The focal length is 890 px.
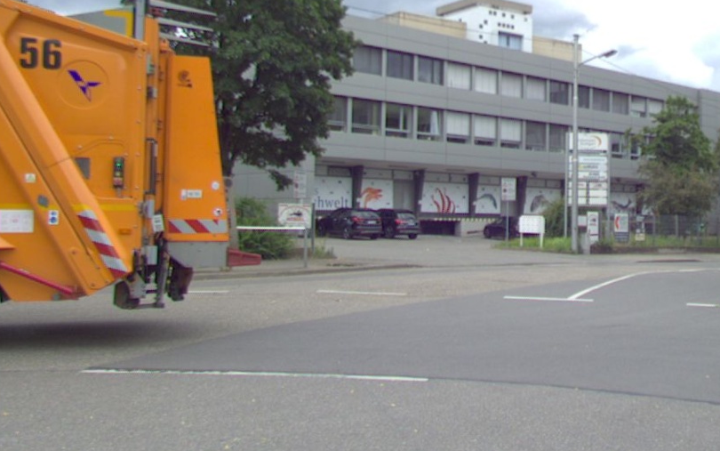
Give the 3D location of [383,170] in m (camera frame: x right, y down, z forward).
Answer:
(1.55, -3.38, 56.14)

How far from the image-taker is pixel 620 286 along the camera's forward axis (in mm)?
17659

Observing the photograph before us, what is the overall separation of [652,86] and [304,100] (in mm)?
51144

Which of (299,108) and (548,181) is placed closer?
(299,108)

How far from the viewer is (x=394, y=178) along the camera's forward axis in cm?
5746

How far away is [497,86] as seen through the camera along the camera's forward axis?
59108mm

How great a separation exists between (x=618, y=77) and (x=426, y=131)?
742 inches

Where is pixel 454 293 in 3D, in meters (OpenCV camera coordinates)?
(1.68, 1.17, 15.70)

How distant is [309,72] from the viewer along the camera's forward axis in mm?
25748

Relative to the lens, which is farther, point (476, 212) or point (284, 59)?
point (476, 212)

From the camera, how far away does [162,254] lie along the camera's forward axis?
9111 mm

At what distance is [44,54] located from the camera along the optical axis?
8.95 metres

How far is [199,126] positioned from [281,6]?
16438 millimetres

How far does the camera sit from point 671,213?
46.8 m

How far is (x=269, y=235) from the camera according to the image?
32.1ft

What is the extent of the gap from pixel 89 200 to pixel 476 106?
5003cm

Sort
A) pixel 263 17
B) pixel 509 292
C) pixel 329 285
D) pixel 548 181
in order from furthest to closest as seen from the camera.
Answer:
pixel 548 181, pixel 263 17, pixel 329 285, pixel 509 292

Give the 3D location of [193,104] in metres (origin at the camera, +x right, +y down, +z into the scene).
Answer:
(-1.63, -1.19, 9.26)

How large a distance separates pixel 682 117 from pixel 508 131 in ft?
45.8

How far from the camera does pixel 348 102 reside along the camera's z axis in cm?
5180

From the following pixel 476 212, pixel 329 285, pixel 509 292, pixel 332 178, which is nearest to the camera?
pixel 509 292

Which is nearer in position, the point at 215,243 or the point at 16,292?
the point at 16,292

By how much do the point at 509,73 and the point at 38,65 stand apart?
173 feet
